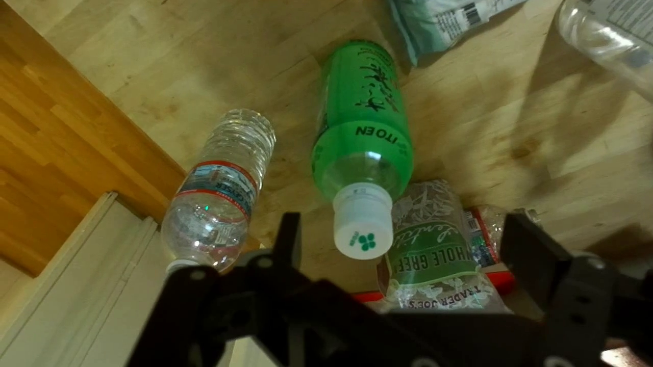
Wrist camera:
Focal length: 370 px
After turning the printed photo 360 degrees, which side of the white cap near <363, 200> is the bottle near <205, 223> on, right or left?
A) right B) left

B

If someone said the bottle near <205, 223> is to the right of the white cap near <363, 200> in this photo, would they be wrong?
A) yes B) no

A

